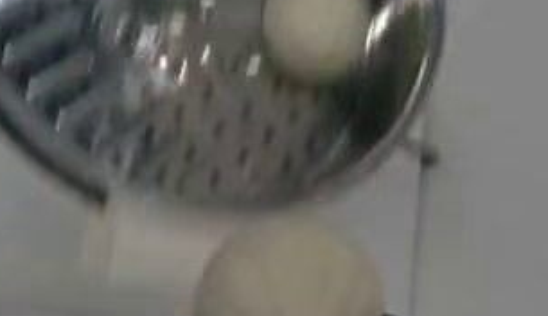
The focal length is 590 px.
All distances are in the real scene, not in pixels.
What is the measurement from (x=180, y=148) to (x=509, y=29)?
419 mm

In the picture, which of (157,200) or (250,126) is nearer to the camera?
(157,200)

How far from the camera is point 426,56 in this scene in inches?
14.82

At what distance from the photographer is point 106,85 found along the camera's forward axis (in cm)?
35.4

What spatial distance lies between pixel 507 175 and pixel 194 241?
360mm

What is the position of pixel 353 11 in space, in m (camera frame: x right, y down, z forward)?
(0.052, -0.095, 0.395)

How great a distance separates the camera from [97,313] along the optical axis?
0.464 metres

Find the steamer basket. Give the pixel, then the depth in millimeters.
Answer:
(155, 38), 373 millimeters

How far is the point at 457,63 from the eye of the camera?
671 millimetres

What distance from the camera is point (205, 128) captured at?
37.8 centimetres

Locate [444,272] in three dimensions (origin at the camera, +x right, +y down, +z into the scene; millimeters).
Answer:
(172, 116, 594)

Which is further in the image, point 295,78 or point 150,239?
point 295,78

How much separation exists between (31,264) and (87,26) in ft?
0.663

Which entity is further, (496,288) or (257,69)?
(496,288)

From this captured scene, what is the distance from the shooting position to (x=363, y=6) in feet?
1.322

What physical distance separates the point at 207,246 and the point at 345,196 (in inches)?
11.66

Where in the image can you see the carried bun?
(291, 304)

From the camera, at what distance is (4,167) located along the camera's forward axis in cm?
45.4

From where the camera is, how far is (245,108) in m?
0.393
